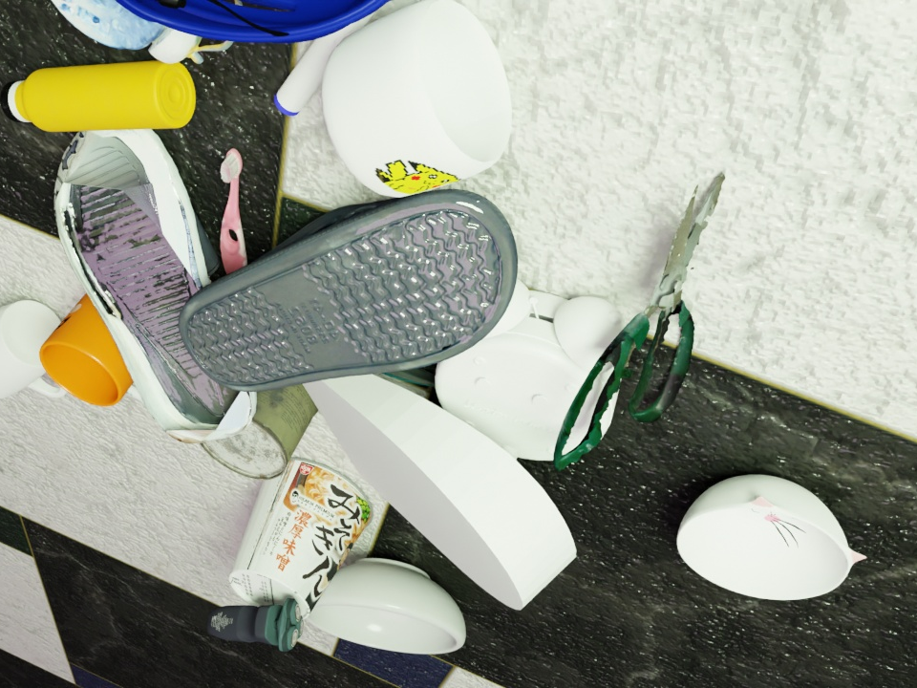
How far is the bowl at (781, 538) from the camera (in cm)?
65.0
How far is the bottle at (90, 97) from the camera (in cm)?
59.8
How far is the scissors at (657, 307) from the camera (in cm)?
54.5
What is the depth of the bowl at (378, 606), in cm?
93.9
